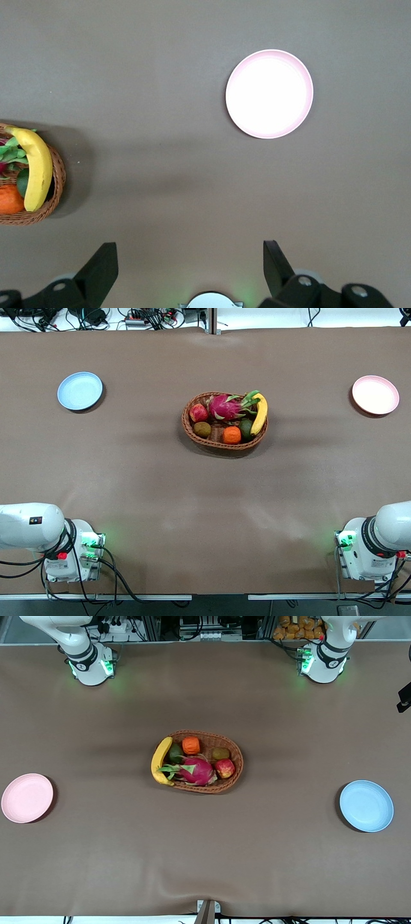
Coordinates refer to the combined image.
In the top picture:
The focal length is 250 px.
(1) please estimate depth for the pale pink plate at x=269, y=93
Solution: 57.5 centimetres
(2) Planning a pinch grasp: is the pale pink plate at x=269, y=93 narrower than the 40 centimetres finger gap?
Solution: yes
